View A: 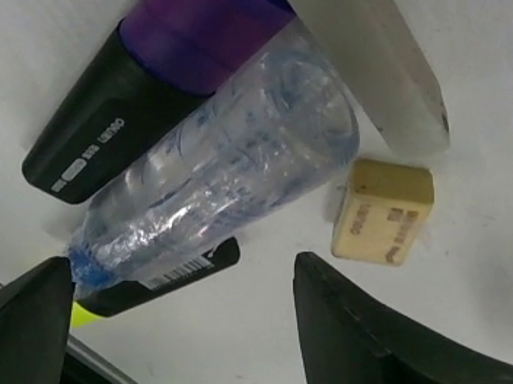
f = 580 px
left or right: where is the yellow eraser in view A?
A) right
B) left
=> A
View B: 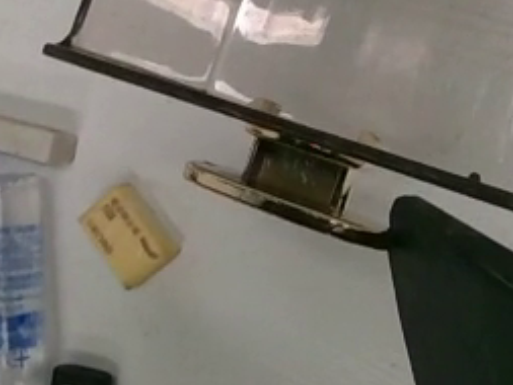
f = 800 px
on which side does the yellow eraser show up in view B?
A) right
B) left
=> B
